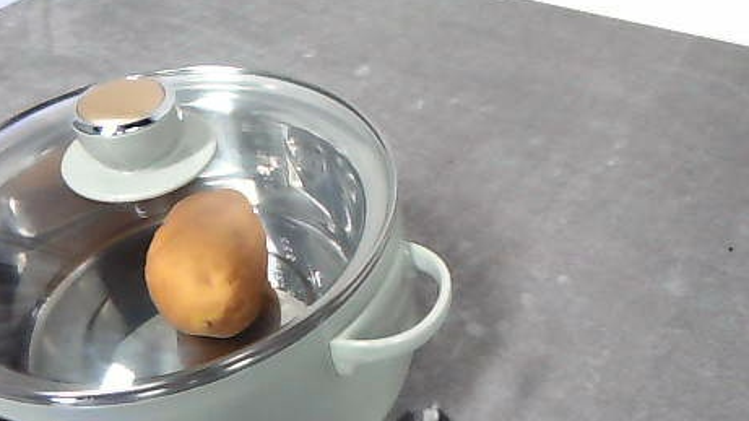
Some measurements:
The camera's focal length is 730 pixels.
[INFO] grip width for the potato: 2.4 inches.
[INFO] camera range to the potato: 15.1 inches.
